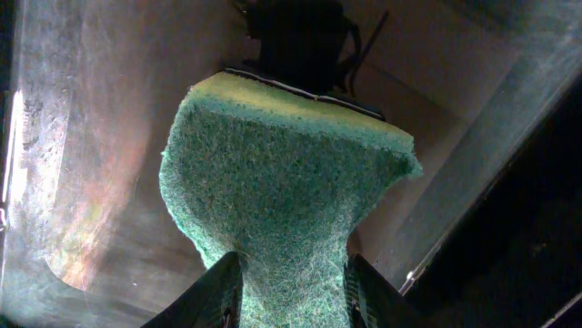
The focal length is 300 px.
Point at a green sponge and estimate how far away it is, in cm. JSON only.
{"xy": [284, 164], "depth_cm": 7.8}
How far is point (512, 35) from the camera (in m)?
0.09
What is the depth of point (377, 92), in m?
0.10
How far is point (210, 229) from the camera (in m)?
0.09
